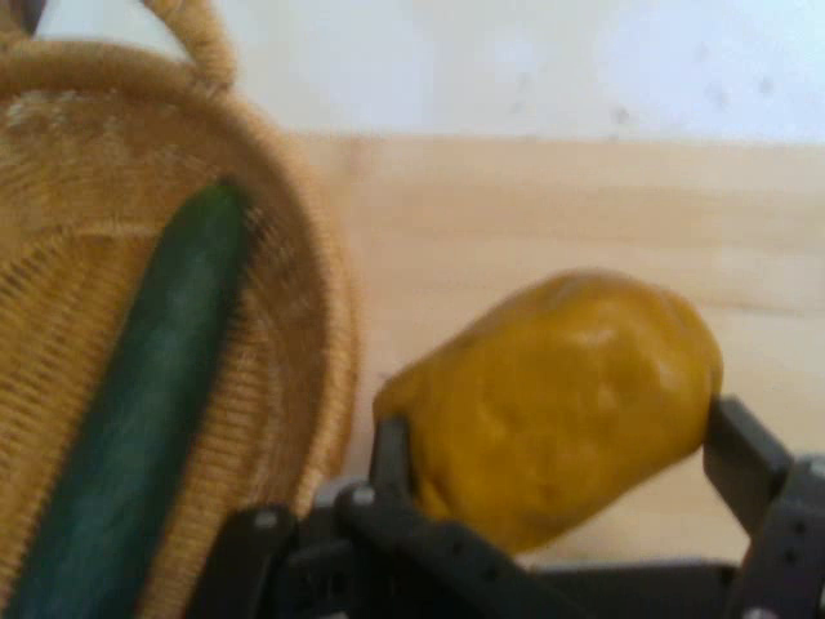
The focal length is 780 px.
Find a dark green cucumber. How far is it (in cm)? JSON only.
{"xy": [143, 413], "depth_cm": 26.1}
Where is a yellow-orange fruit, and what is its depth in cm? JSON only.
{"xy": [554, 401], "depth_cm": 15.9}
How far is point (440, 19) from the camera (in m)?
0.357
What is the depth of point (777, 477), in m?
0.142
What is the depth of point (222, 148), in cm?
30.7
